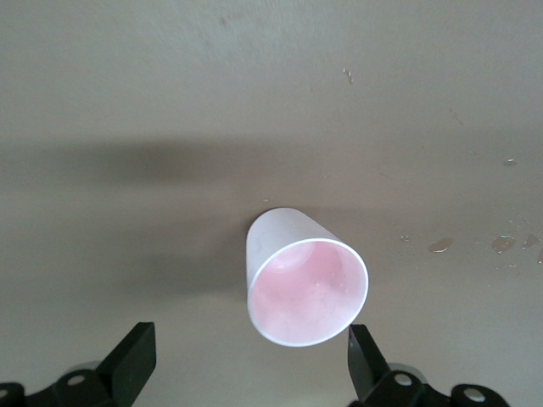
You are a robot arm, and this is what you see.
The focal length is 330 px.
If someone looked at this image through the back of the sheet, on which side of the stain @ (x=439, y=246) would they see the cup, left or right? right
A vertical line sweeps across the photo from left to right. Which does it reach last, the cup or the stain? the stain
